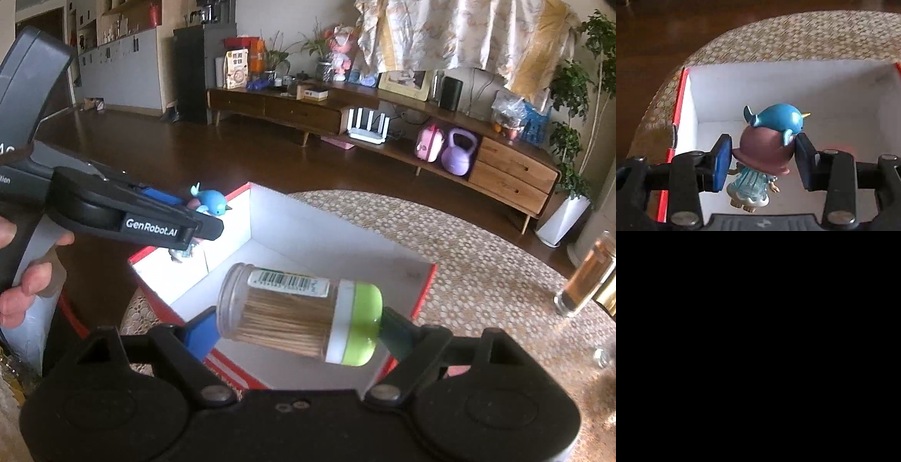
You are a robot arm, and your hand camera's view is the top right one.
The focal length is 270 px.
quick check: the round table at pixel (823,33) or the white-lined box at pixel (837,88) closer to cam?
white-lined box

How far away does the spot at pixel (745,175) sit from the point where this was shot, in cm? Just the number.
15.6

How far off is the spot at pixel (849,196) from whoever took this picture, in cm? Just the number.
7.3

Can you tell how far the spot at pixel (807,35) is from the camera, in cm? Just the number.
52.6

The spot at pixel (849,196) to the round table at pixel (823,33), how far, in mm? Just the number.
512

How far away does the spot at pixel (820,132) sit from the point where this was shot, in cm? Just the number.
37.4

